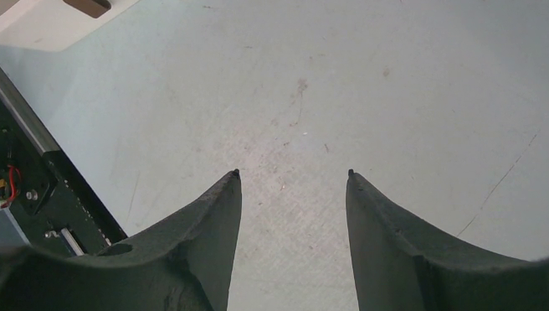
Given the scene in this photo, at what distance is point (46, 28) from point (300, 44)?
272mm

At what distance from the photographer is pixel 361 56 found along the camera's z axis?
0.911 feet

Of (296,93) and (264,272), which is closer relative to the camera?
(296,93)

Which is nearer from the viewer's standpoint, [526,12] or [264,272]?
[526,12]

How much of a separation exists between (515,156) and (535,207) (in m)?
0.037

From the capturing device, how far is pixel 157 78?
37.7 cm

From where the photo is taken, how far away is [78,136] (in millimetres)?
444

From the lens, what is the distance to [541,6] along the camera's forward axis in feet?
0.717

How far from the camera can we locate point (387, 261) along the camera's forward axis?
3.25 inches

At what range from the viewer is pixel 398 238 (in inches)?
3.14

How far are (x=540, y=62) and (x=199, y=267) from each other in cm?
25.3

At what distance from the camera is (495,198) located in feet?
0.810

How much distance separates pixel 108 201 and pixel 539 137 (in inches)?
16.86

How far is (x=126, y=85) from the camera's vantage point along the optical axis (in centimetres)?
39.8

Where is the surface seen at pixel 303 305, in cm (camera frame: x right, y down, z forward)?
(2.7, 13.5, 33.1)

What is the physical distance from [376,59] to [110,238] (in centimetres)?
36.2

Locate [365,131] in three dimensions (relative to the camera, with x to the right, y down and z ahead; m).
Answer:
(0.073, -0.019, 0.284)

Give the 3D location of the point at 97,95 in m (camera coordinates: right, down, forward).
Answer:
(-0.202, -0.069, 0.421)

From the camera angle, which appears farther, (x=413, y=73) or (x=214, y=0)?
(x=214, y=0)

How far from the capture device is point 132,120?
400 mm

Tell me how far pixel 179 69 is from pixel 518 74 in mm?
292

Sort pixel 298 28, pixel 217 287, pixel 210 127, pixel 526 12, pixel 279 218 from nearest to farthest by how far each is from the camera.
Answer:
pixel 217 287, pixel 526 12, pixel 298 28, pixel 279 218, pixel 210 127

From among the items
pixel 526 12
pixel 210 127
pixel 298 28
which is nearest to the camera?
pixel 526 12
